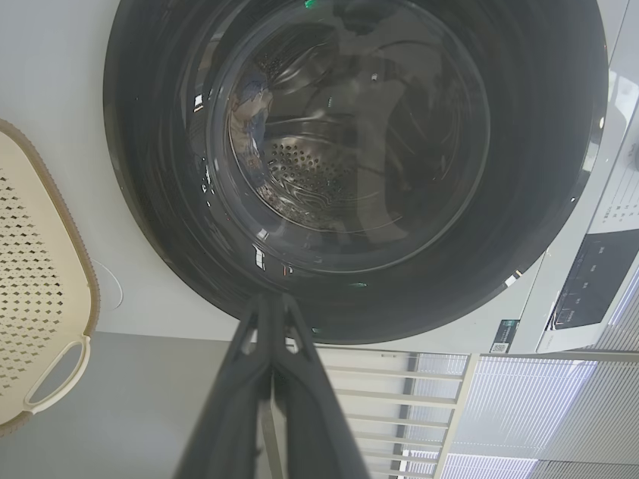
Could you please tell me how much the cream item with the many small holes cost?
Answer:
Sorry, the photo can't show its price.
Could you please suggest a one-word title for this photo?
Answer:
Laundry
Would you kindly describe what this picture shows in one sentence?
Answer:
A sideways view shows a front-loading washing machine with a dark round door, a cream perforated basket at the left, and a dark gripper at the bottom edge.
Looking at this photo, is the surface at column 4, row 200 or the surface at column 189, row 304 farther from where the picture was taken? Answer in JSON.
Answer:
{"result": "surface at column 189, row 304"}
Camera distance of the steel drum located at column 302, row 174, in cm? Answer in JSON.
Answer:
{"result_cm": 41.6}
